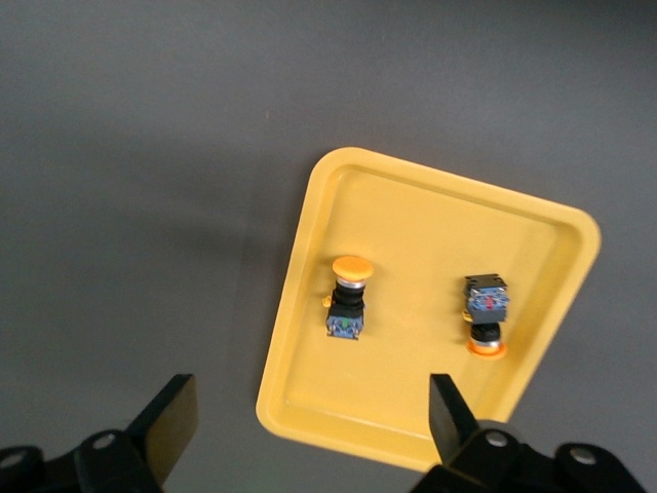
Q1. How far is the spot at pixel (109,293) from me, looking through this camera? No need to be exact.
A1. Approximately 44 cm.

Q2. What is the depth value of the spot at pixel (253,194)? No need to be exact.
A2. 39 cm from the camera.

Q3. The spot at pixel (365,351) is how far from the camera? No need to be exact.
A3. Around 44 cm.

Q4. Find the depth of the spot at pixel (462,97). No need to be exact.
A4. The spot at pixel (462,97) sits about 34 cm away.

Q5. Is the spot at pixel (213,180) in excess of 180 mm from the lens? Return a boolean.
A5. true

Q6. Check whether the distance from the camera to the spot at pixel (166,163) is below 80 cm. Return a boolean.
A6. true

